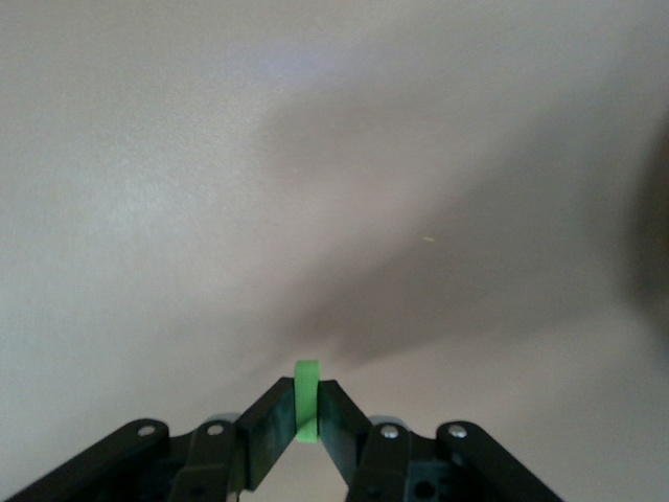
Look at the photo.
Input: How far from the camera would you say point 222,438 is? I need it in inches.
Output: About 4.1 inches.
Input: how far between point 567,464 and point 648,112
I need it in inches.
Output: About 6.8 inches.
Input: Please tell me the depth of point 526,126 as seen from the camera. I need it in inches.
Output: About 6.5 inches.
